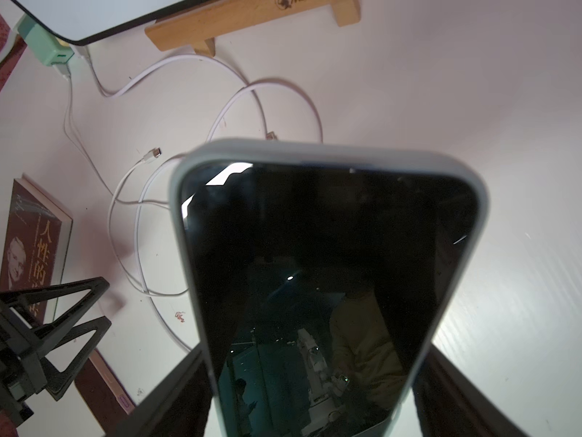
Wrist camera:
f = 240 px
Depth to the point at x=466, y=363, please. Report lengths in millimeters. 190 mm
the depth at the point at x=403, y=76? Report lengths in millimeters. 195 mm
Now determine: the point at x=336, y=32 or the point at x=437, y=112, which is farther from the camera? the point at x=336, y=32
